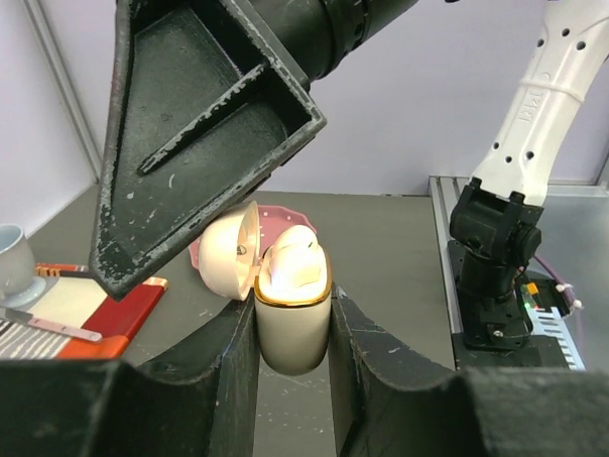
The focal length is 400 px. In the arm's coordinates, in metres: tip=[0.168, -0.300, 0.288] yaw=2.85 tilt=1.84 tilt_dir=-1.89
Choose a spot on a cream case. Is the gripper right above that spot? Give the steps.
Cream case: at (289, 279)
Where the gripper would land: (294, 293)
Gap right in the picture ≈ 0.003 m
Gap up in the picture ≈ -0.030 m, ignoring height (the point only appears above the landing spot because of the viewpoint)
Picture right, in the arm's axes = (cos(yaw), sin(yaw)) = (cos(2.85), sin(2.85)) = (-0.958, 0.287)
Picture up, in the arm's axes = (-sin(yaw), cos(yaw)) = (-0.287, -0.958)
Move = gap right · picture right + gap up · picture up = 0.003 · (-0.958, 0.287) + (-0.030) · (-0.287, -0.958) = (0.006, 0.030) m
Target = tip + move = (0.168, -0.300) + (0.006, 0.030) = (0.174, -0.270) m
Length of the move = √(0.006² + 0.030²) = 0.031 m
Lined up (within 0.02 m)? 0.031 ≥ 0.02, so no
